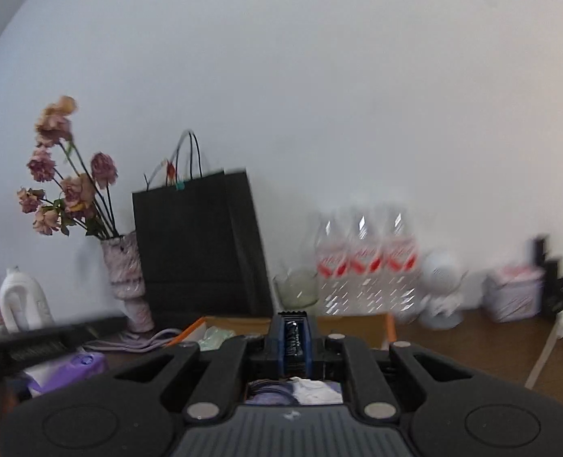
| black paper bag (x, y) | column 199, row 243 |
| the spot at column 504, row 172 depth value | 44.4cm |
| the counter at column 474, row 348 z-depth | 37.1cm |
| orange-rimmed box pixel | column 389, row 326 |
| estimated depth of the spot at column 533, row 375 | 26.0cm |
